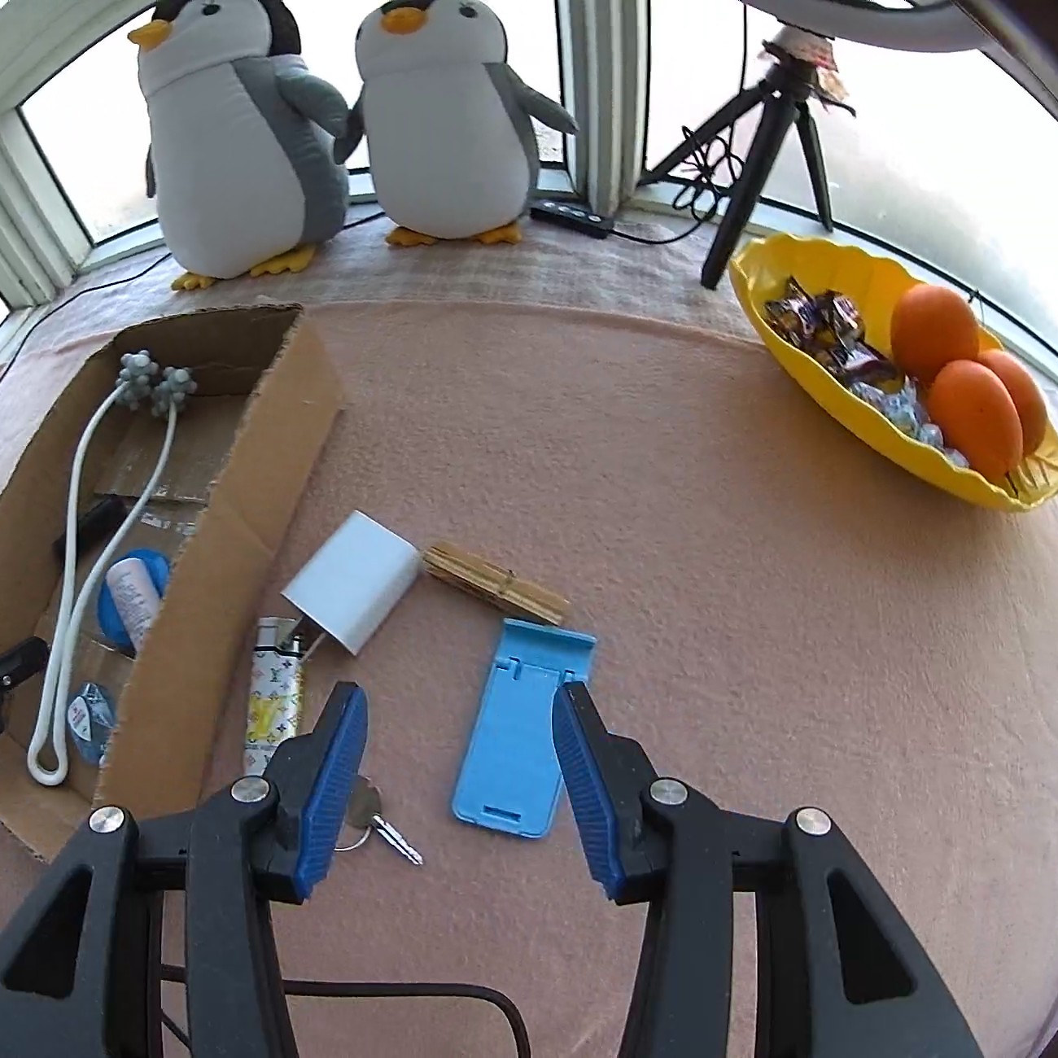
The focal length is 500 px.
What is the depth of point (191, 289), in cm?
35.9
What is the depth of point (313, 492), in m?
0.234
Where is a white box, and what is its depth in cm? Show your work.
Location: (355, 583)
Edges: (317, 625), (393, 533)
Span in the image = √((393 - 317)² + (625 - 533)²) = 119 px
Actual span ≈ 4.6 cm
Distance = focal length · actual span / span in the image = 500 · 4.6 / 119 = 19.3 cm
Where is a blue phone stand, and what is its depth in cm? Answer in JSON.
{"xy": [522, 733], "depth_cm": 17.3}
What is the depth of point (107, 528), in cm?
23.4
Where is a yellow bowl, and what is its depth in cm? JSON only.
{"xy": [823, 269], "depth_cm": 23.0}
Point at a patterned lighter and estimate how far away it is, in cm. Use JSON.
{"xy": [273, 701], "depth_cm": 18.2}
